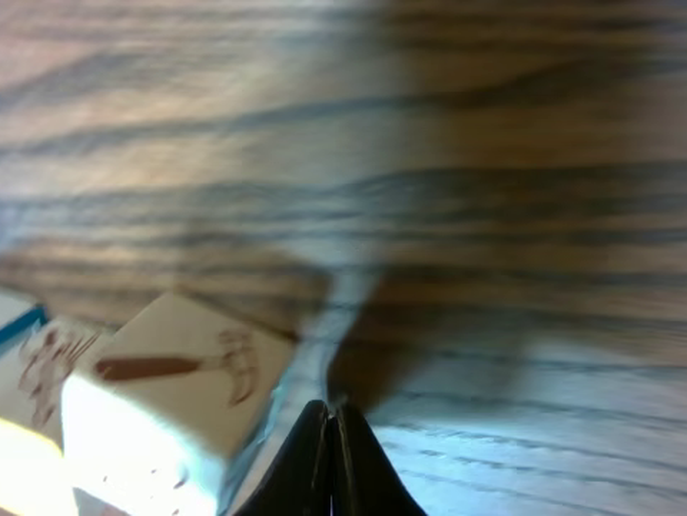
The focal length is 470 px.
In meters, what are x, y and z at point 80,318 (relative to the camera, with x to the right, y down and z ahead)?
(-0.065, 0.015, 0.112)

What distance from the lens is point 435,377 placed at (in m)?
0.089

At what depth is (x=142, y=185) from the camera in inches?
3.48

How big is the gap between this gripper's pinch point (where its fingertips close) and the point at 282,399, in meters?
0.014

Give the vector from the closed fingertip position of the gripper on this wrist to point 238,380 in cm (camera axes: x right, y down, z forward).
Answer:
(-1.6, -1.2, -1.2)

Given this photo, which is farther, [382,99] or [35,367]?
[35,367]

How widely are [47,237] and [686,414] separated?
13.0 cm

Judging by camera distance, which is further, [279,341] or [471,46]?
[279,341]

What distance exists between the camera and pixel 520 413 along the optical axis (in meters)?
0.087

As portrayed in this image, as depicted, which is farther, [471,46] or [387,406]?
[387,406]

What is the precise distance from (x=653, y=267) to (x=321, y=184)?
52 millimetres

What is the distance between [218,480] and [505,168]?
0.215ft

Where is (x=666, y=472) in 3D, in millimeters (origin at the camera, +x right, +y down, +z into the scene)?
(57, 38, 84)

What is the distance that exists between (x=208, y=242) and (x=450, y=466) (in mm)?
68

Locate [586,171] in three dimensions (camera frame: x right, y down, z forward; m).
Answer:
(0.034, -0.012, 0.066)

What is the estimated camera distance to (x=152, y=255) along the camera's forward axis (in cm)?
9.6

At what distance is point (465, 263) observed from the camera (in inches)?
3.03

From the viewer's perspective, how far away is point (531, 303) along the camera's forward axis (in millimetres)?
77

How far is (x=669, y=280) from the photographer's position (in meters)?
0.069

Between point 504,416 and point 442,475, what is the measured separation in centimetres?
2.2

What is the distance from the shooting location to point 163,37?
0.074 metres

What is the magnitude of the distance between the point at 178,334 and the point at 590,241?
7.3cm

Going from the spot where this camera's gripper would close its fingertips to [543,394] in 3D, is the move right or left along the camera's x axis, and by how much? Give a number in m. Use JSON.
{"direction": "right", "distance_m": 0.039}

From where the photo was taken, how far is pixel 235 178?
8.2 centimetres
